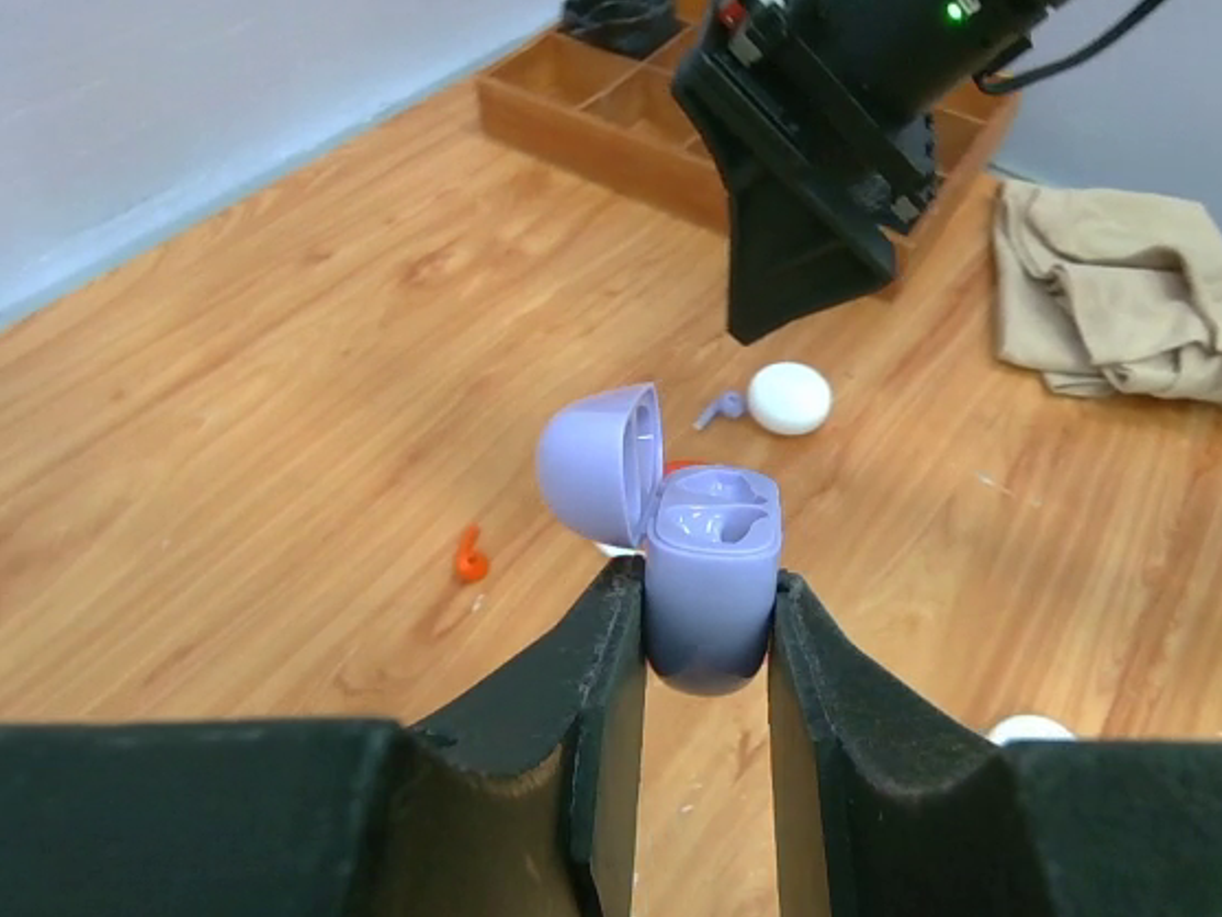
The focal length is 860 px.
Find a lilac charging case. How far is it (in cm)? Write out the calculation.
Location: (705, 525)
Edges: (598, 395), (764, 653)
Apparent size = √((764 − 598)² + (653 − 395)²) = 307 px
Physical size ≈ 4.7 cm
Distance = focal length × physical size ÷ apparent size = 860 × 4.7 ÷ 307 = 13.2 cm
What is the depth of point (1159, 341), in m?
0.51
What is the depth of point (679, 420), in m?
0.51
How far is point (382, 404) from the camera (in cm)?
49.5
